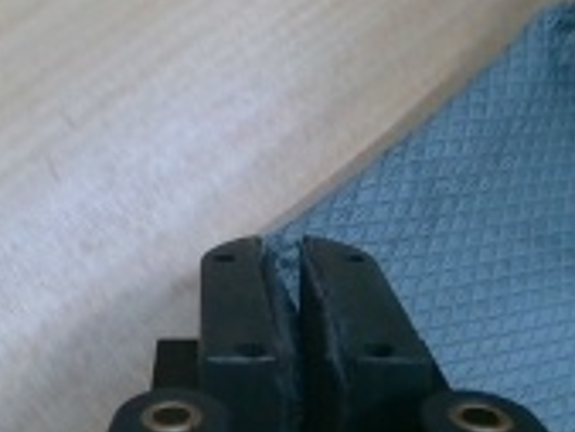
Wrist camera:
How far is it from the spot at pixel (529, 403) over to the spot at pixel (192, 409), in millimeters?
59 mm.

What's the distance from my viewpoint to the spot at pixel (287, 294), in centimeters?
10.3 cm.

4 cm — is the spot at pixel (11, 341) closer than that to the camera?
No.

